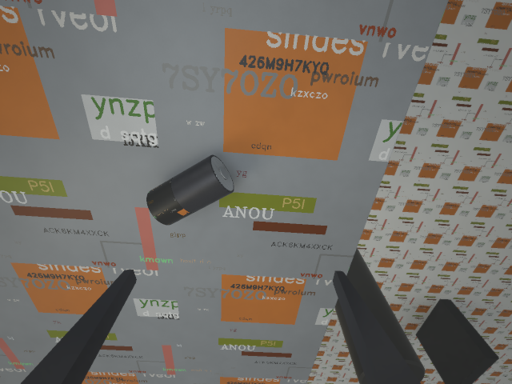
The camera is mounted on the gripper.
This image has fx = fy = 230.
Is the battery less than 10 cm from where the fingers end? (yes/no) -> yes
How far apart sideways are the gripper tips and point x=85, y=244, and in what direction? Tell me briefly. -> My estimate is 16.1 cm to the left.
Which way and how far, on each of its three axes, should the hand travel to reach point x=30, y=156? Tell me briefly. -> Move the gripper 17.3 cm to the left, 3.2 cm up and 9.5 cm forward.
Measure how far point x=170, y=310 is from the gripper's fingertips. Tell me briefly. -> Something like 21.1 cm.
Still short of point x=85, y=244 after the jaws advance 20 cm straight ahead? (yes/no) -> no
